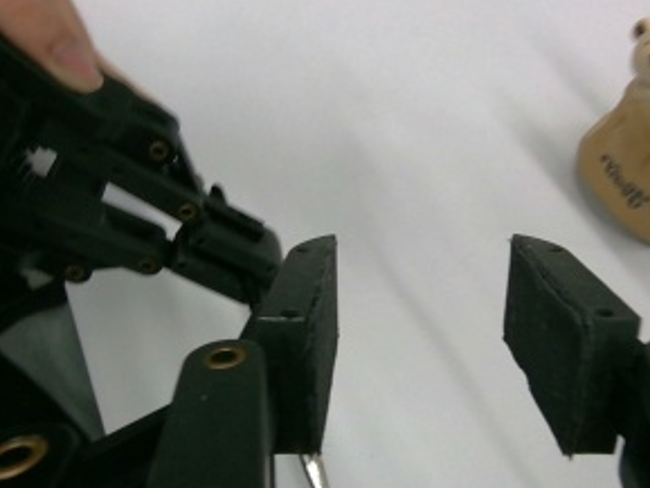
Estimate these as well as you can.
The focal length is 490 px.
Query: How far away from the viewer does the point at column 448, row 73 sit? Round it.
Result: 32 centimetres
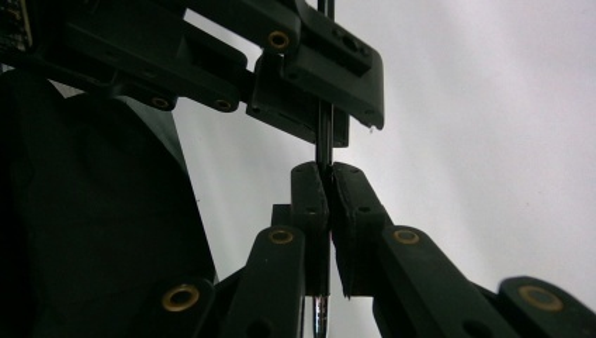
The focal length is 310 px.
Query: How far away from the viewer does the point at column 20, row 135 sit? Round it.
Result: 23 centimetres
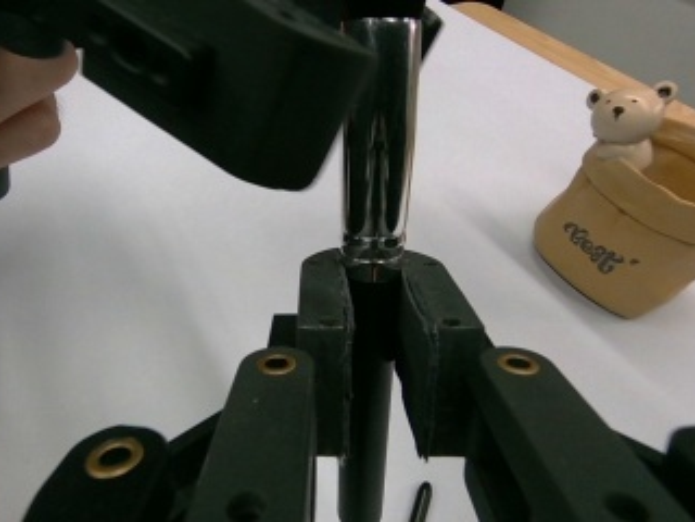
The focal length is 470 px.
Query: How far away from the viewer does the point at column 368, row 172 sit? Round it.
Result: 9 centimetres
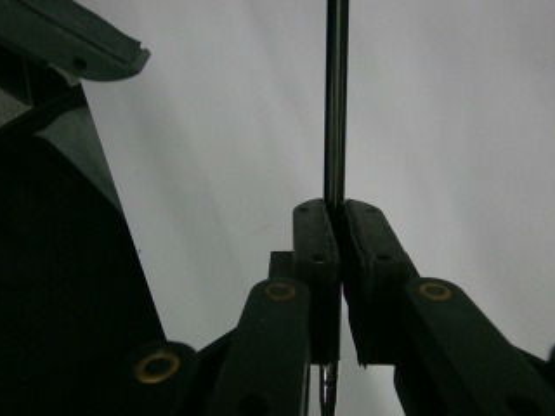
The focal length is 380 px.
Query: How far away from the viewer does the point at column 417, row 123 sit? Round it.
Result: 19 centimetres
